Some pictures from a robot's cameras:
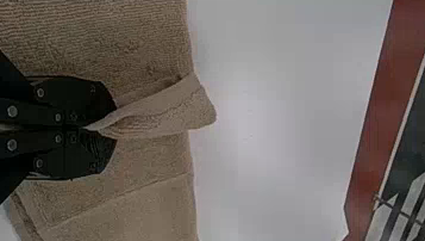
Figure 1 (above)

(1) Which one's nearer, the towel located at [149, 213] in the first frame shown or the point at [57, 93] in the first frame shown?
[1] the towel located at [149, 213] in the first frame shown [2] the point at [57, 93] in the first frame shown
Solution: 2
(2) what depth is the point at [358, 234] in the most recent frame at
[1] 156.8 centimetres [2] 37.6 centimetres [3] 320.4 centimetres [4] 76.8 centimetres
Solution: 3
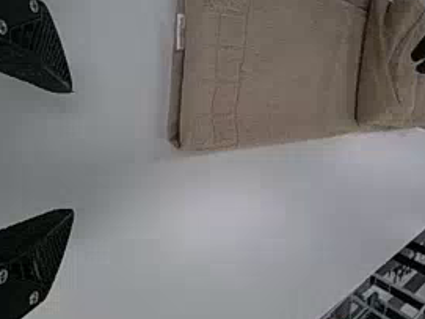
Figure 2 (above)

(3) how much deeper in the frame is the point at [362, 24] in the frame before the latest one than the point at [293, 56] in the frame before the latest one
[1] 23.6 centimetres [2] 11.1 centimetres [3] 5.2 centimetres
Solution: 3
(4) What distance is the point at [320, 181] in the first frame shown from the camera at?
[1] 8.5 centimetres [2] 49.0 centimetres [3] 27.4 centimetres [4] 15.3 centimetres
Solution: 2
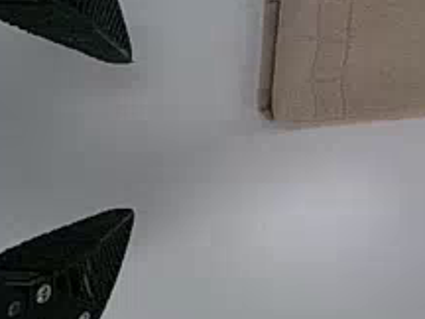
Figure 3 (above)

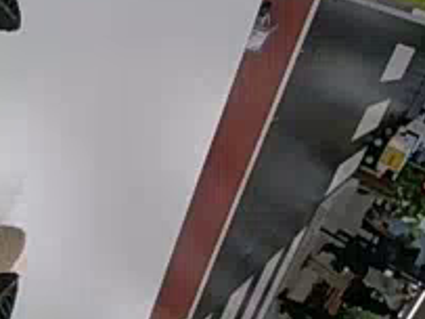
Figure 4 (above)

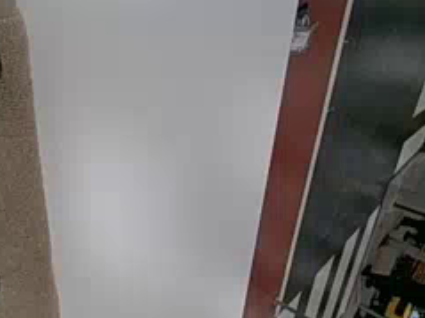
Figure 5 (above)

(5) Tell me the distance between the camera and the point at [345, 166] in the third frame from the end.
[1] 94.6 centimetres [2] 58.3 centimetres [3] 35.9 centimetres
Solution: 3
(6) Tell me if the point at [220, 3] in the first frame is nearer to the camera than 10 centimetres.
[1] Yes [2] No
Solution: 2
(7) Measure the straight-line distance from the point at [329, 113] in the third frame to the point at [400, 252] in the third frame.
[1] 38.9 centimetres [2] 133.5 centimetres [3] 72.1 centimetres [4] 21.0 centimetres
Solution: 4
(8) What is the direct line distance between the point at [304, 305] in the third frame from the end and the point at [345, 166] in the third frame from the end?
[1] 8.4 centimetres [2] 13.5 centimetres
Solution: 2
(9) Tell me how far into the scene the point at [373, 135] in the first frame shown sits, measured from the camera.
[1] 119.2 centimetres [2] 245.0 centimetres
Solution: 2
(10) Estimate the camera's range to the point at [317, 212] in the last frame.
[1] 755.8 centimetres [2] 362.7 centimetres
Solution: 2
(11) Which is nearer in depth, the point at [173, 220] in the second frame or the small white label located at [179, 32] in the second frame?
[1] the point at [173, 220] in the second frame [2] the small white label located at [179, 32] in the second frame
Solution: 2
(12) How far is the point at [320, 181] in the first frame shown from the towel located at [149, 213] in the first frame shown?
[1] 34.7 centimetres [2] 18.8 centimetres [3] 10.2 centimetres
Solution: 1
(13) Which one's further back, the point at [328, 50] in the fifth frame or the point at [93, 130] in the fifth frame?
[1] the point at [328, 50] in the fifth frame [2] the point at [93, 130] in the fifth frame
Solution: 1
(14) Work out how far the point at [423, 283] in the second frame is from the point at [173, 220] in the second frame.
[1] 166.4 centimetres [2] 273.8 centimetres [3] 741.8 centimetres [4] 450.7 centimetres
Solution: 4
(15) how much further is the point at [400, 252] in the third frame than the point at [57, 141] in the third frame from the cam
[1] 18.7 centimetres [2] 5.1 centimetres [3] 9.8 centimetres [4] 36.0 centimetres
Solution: 1
